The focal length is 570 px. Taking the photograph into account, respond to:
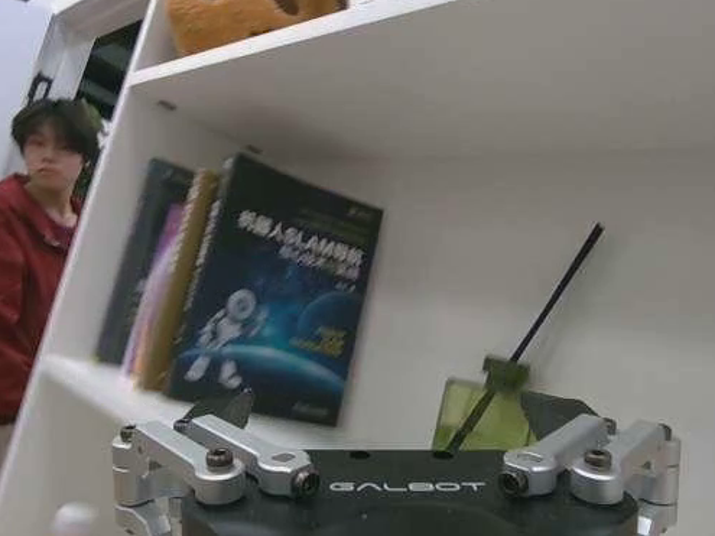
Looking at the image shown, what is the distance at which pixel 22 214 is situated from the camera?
144.8 centimetres

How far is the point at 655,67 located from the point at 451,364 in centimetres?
32.1

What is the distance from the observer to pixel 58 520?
22.27 inches

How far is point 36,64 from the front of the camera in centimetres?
187.7

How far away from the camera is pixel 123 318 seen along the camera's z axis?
688mm

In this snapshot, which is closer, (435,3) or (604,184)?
(435,3)

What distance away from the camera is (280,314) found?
1.987 ft

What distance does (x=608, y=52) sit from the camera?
14.58 inches

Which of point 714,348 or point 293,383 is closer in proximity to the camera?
point 714,348

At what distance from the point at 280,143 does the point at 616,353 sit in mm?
478

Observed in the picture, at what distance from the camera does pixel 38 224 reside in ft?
4.825

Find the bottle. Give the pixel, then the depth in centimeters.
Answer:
[483,416], 49.2 centimeters

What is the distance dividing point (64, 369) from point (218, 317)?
18.5 cm

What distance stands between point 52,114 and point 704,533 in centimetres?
155.8

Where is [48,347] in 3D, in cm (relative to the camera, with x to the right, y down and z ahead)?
(-35.1, 9.0, 63.8)

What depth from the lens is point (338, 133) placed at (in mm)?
646

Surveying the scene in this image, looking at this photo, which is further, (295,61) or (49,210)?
(49,210)

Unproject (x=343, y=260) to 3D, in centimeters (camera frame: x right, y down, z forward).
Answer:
(-1.7, -0.8, 64.6)
